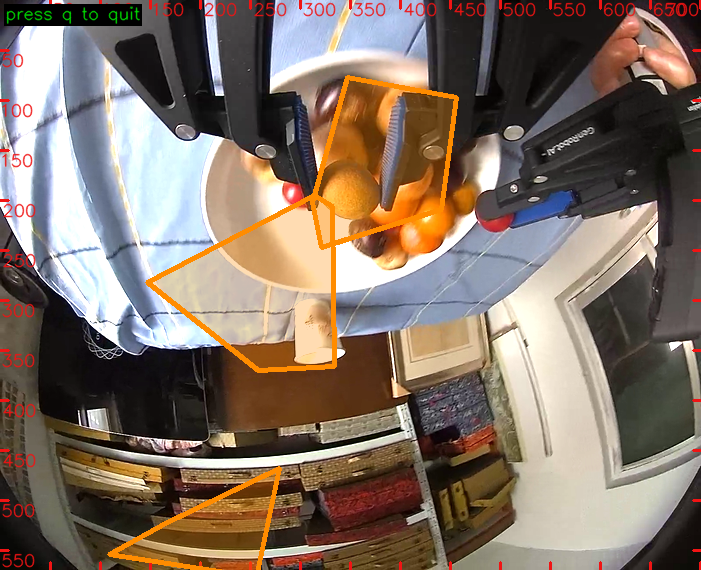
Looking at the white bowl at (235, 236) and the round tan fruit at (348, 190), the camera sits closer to the round tan fruit.
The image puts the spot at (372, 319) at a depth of 51.4 cm.
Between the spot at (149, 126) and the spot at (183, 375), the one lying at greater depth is the spot at (183, 375).
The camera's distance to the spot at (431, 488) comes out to 106.9 cm.
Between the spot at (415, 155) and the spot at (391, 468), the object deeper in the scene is the spot at (391, 468).
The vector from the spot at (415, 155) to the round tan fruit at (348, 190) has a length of 3.4 cm.
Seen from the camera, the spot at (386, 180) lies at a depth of 10.2 cm.
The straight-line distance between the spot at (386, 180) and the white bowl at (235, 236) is 16.9 cm.
